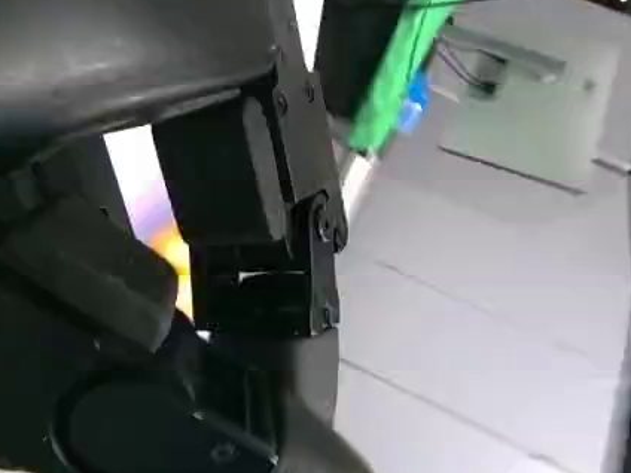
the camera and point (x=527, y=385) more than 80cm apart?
yes
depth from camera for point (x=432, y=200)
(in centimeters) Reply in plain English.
Point (x=432, y=200) sits 234.3cm from the camera.
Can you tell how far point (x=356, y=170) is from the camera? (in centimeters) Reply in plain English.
Point (x=356, y=170) appears at a camera distance of 135.6cm.
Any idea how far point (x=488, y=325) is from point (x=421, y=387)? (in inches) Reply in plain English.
distance from point (x=488, y=325) to point (x=421, y=387) is roughly 13.8in
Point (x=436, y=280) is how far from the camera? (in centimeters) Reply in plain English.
The range from the camera to point (x=436, y=280) is 218.1cm.
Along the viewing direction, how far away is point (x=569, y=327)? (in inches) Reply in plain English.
Looking through the camera, point (x=569, y=327) is about 85.5in away.
